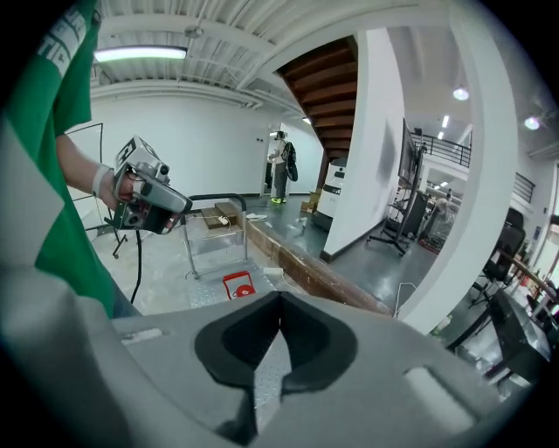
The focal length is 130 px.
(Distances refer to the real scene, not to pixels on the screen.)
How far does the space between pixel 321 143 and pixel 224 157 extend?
214.6 centimetres

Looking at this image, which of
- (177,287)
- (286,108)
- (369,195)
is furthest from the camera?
(286,108)

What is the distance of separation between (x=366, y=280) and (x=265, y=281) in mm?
908

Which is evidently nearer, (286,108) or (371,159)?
(371,159)

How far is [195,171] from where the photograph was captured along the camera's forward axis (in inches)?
92.84

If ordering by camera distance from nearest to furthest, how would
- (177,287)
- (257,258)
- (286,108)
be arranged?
(177,287) → (257,258) → (286,108)

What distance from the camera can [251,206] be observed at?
8.550 feet

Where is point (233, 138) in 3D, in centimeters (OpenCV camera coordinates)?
(-102.9, -196.1, 255.5)

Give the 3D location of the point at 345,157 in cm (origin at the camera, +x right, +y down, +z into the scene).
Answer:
(87.4, -91.6, 155.0)

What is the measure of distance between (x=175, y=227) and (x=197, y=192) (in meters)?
0.937

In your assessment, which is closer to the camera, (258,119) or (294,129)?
(258,119)

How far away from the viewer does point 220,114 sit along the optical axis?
2151mm

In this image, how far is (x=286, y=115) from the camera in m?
2.995

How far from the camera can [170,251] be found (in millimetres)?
1446

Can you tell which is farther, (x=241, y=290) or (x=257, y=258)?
(x=257, y=258)

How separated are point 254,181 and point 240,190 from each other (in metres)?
0.444

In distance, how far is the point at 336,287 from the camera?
962 mm

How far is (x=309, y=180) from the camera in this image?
14.855ft

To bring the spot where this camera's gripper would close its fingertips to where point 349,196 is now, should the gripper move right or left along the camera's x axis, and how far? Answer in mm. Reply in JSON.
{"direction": "right", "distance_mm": 569}

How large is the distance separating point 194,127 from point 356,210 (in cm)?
312.7

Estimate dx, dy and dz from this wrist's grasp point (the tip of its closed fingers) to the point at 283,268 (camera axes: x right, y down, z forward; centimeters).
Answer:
(4.7, 41.5, 135.4)

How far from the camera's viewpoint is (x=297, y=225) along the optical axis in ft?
6.578

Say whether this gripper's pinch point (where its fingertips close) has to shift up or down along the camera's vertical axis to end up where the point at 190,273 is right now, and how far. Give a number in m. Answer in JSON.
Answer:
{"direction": "down", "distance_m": 0.353}

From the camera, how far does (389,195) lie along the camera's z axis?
230.2 centimetres

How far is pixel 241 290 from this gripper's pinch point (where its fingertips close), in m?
0.357

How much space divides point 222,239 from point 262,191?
2827 millimetres

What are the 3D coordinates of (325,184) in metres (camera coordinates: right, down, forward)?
(0.661, -0.618, 1.825)
